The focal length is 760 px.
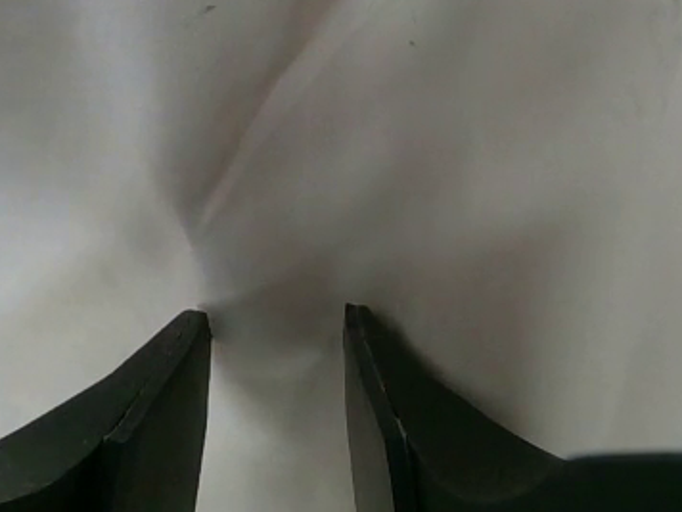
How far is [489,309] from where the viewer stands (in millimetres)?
144

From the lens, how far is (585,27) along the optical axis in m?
0.119

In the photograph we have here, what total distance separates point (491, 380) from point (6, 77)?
109 millimetres

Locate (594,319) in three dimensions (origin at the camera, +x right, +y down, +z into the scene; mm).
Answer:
(46, 11, 140)

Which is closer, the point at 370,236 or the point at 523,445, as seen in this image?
the point at 523,445

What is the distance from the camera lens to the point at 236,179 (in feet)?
0.483

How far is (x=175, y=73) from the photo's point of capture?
0.134 m

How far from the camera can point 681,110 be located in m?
0.120

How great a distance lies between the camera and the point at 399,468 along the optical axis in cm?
7.6

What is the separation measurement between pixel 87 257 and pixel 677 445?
0.125 metres

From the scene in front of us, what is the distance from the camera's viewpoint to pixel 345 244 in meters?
0.148

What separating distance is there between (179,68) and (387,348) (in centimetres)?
6.2

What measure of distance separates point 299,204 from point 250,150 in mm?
14

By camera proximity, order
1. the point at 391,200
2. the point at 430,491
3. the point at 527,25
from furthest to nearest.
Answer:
the point at 391,200, the point at 527,25, the point at 430,491

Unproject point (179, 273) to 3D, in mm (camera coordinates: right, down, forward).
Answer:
(-35, 4, 161)

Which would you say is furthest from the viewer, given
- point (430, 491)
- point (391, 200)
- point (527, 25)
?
point (391, 200)

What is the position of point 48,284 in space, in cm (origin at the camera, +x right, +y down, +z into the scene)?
(-6.6, 0.7, 16.9)

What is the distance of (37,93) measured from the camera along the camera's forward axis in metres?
0.140

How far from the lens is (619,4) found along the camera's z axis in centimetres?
11.7

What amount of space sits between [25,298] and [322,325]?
0.070 meters

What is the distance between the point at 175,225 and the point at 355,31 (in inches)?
2.20

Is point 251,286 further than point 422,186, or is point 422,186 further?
point 251,286

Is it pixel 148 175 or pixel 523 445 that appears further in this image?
pixel 148 175
